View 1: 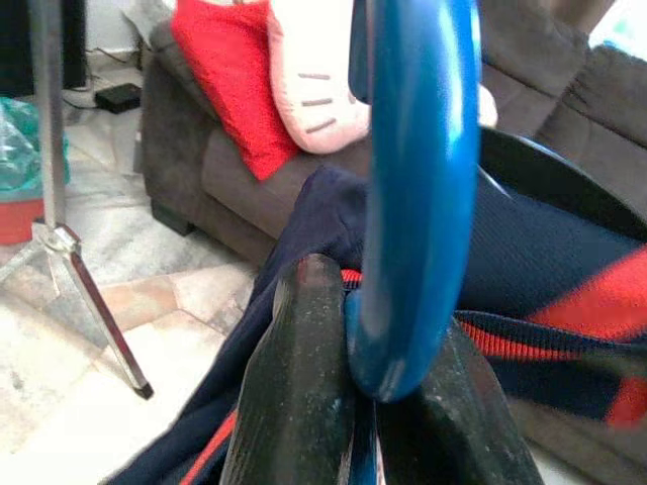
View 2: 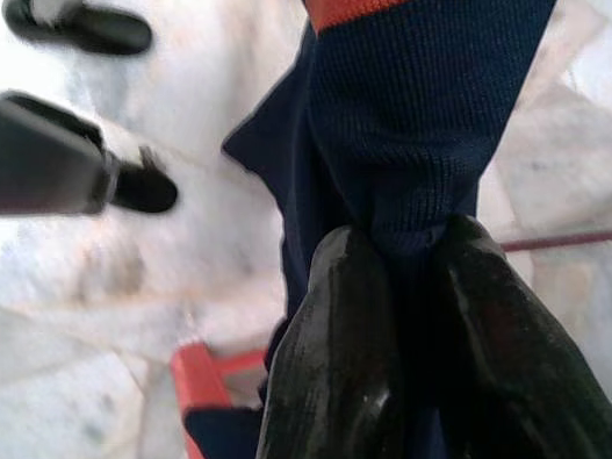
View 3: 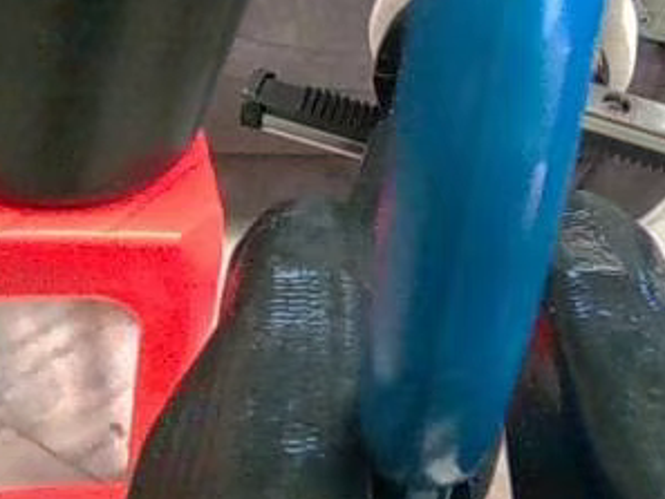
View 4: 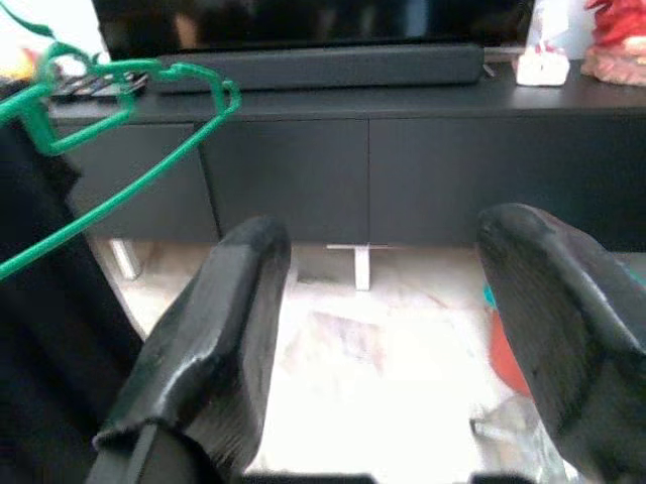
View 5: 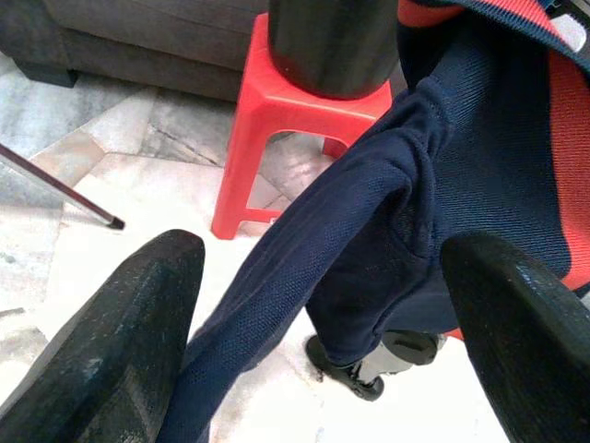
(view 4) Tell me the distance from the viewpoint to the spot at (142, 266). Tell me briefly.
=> The spot at (142, 266) sits 1186 millimeters from the camera.
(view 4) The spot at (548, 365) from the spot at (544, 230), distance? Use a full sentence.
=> A string stretched from the spot at (548, 365) to the spot at (544, 230) would measure 24 millimeters.
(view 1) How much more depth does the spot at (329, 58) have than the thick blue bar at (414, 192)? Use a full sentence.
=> Along the optical axis, the spot at (329, 58) is offset behind the thick blue bar at (414, 192) by 752 millimeters.
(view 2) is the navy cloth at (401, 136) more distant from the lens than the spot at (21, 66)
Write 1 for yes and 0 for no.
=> 0
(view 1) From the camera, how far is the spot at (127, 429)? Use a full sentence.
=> Looking through the camera, the spot at (127, 429) is about 731 millimeters away.
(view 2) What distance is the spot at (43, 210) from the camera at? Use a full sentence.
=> The camera sees the spot at (43, 210) at a depth of 324 millimeters.
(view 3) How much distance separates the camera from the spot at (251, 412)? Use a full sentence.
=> Along the camera's viewing axis, the spot at (251, 412) is 62 millimeters out.
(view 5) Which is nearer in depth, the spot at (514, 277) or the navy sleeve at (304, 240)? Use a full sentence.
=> From the camera's viewpoint, the closer of the spot at (514, 277) and the navy sleeve at (304, 240) is the spot at (514, 277).
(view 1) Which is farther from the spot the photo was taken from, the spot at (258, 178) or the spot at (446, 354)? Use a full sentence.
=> Of the spot at (258, 178) and the spot at (446, 354), the one with the larger depth is the spot at (258, 178).
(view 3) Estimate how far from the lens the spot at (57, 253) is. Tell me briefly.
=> The depth of the spot at (57, 253) is 619 millimeters.
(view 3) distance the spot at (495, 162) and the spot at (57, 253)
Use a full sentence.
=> Measured in 3D, the distance from the spot at (495, 162) to the spot at (57, 253) is 598 millimeters.
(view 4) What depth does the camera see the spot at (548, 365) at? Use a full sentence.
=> The distance from the camera to the spot at (548, 365) is 72 millimeters.
